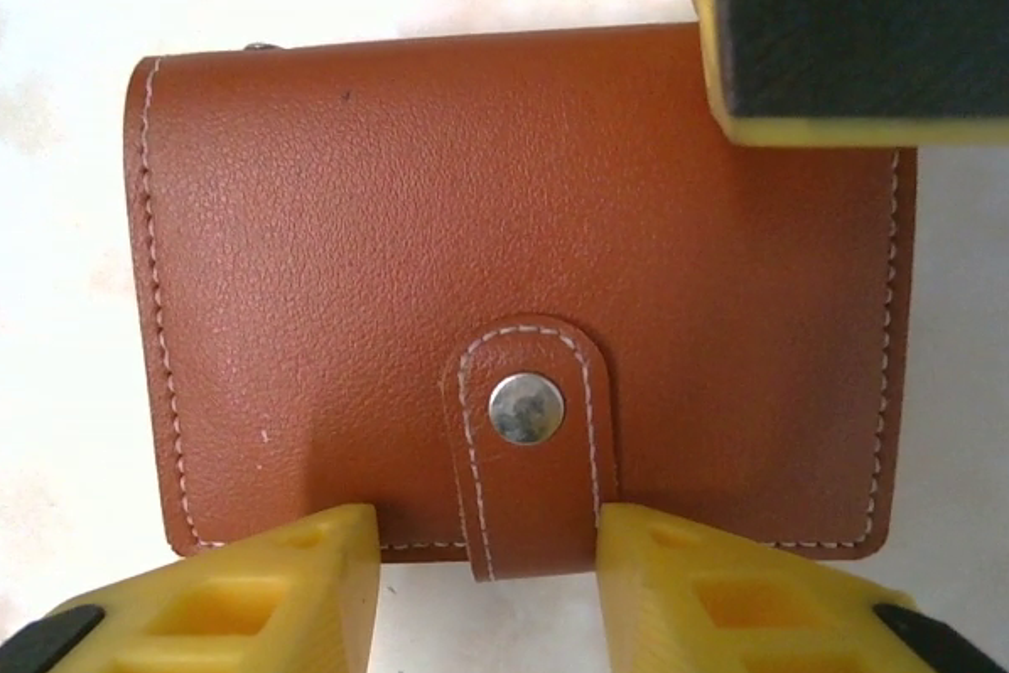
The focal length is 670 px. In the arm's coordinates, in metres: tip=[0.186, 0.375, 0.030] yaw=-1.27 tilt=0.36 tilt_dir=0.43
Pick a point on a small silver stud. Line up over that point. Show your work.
Small silver stud: pixel (527, 407)
Going straight down, the gripper lands at: (489, 535)
Gap right in the picture ≈ 0.005 m
Gap up in the picture ≈ 0.019 m
Picture right, in the arm's axes = (cos(yaw), sin(yaw)) = (cos(-1.27), sin(-1.27)) = (0.296, -0.955)
Picture up, in the arm's axes = (-sin(yaw), cos(yaw)) = (0.955, 0.296)
Move = gap right × picture right + gap up × picture up = 0.005 × (0.296, -0.955) + 0.019 × (0.955, 0.296) = (0.020, 0.001) m
New position = tip + move = (0.186, 0.375) + (0.020, 0.001) = (0.206, 0.376) m
Distance to move = √(0.020² + 0.001²) = 0.02002 m
Lined up before the move (within 0.02 m)? 0.02002 ≥ 0.02, so no
